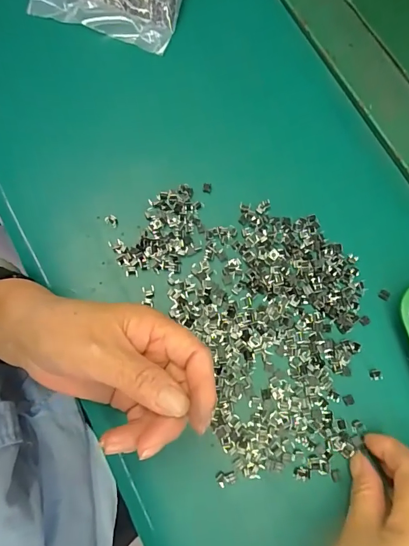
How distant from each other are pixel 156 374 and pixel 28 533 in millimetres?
144

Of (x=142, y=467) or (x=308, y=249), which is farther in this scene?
(x=308, y=249)

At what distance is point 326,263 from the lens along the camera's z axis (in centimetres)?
30.3

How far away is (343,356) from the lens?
285mm

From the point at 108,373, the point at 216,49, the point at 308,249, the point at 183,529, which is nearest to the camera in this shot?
the point at 108,373

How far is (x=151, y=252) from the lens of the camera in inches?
11.94

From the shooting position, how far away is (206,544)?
0.259 metres

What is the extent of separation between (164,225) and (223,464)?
174 mm

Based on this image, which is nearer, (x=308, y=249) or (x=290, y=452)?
(x=290, y=452)

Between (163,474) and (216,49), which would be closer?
(163,474)

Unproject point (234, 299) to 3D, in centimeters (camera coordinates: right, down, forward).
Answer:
(2.3, 2.0, 29.7)

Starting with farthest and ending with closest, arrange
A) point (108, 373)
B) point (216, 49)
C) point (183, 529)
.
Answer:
point (216, 49) > point (183, 529) > point (108, 373)

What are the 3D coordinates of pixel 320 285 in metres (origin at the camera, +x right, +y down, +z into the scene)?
(0.087, 0.010, 0.298)

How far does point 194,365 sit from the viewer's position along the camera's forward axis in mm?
231

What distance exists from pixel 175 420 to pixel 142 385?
0.027 meters

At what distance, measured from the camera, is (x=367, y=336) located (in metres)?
0.293

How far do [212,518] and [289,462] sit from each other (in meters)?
0.061

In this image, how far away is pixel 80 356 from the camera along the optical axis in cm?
22.3

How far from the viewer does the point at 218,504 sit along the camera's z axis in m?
0.264

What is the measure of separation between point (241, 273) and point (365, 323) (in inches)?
3.88

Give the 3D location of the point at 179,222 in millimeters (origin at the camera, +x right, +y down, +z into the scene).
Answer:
(-19, -38, 310)

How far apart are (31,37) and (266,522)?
443 mm

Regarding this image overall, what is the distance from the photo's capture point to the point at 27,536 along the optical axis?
25.9 centimetres
